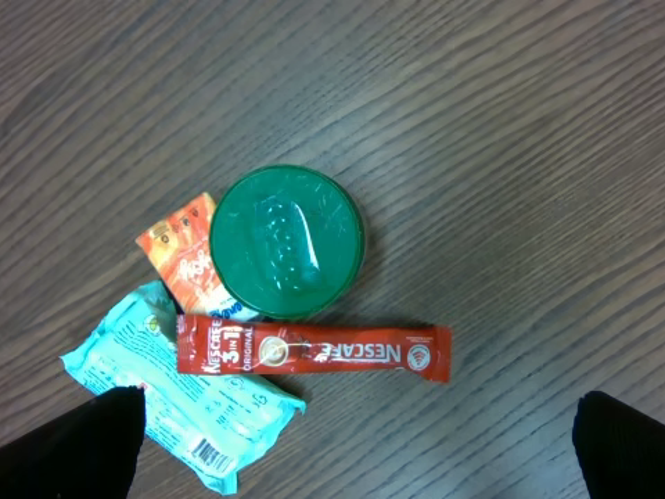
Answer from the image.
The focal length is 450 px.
the teal packet near (219,416) side relative to gripper (left/right) = left
the green lid near (287,240) side relative to gripper (left/right) = left
fingers to the green lid near (287,240) forward along the gripper's axis (cm) = 10.4
